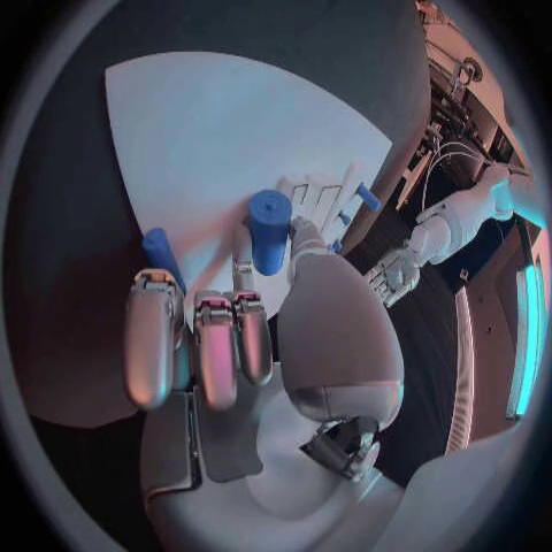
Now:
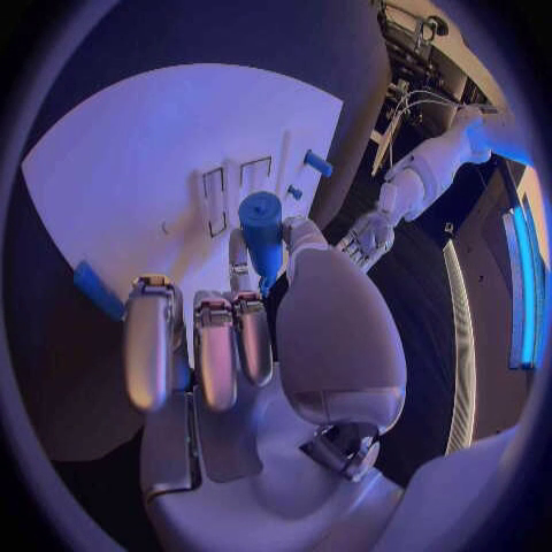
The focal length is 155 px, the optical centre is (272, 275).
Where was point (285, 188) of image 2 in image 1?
[337, 212]
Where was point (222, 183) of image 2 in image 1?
[303, 199]
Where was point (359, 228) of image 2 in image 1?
[387, 262]
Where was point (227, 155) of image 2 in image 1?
[305, 173]
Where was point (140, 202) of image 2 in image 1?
[233, 191]
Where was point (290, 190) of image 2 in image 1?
[340, 215]
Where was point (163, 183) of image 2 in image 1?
[258, 180]
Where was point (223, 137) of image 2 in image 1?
[311, 156]
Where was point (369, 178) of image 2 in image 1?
[395, 212]
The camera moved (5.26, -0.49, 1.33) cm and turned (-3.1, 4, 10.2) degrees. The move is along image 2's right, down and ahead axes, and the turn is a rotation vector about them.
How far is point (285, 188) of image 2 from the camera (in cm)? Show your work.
In image 1: (337, 212)
Lens distortion: too large to triangulate
Depth ≈ 21.6 cm
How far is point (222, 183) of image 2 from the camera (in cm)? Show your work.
In image 1: (303, 199)
Lens distortion: too large to triangulate
Depth ≈ 12.2 cm
